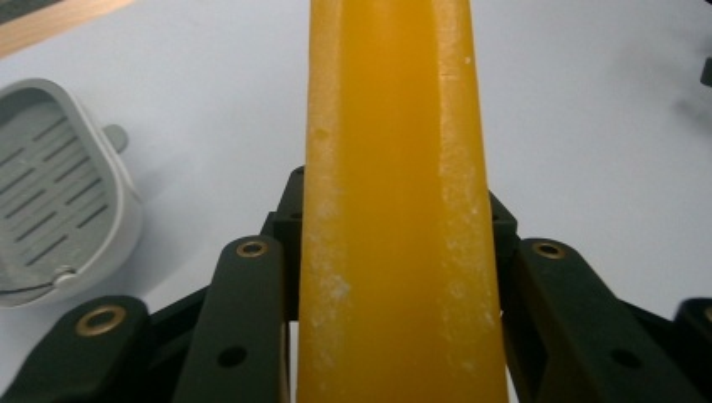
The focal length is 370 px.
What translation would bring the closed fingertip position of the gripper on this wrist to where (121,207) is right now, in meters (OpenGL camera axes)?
(-0.119, -0.007, -0.068)

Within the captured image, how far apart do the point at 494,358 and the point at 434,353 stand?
0.036 ft

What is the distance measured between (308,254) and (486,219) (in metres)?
0.036

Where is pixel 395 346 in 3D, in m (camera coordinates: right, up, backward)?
(0.007, -0.026, -0.065)

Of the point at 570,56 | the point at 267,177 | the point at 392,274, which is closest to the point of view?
the point at 392,274

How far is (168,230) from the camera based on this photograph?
0.229 m

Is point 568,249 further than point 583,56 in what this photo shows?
No

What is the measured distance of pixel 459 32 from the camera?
0.081 m

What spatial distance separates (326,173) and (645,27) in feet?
1.417

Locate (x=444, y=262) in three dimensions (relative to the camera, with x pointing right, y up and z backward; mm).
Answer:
(17, -12, -69)

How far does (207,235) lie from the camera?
0.230m

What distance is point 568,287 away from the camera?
0.216 feet

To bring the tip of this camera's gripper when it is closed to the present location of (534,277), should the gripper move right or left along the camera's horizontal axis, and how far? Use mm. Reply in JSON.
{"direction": "right", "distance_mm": 29}

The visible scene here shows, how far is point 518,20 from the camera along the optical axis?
33.6 cm

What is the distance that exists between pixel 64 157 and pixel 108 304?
0.619 feet

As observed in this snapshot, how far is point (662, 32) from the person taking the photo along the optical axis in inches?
13.84

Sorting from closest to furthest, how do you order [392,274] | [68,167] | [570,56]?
[392,274], [68,167], [570,56]

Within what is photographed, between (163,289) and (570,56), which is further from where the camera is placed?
(570,56)

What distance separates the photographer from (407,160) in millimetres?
74

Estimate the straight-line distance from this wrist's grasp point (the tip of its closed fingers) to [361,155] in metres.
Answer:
0.034

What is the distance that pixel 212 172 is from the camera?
0.248 m

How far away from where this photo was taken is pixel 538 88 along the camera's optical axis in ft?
1.002

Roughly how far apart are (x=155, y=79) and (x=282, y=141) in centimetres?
11.2

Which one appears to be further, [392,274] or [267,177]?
[267,177]

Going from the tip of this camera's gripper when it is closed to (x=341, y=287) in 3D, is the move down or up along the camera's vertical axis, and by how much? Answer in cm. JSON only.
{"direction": "down", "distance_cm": 2.1}

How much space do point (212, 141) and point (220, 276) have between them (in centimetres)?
21.1

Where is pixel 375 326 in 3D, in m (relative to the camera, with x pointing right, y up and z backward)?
(0.003, -0.023, -0.066)
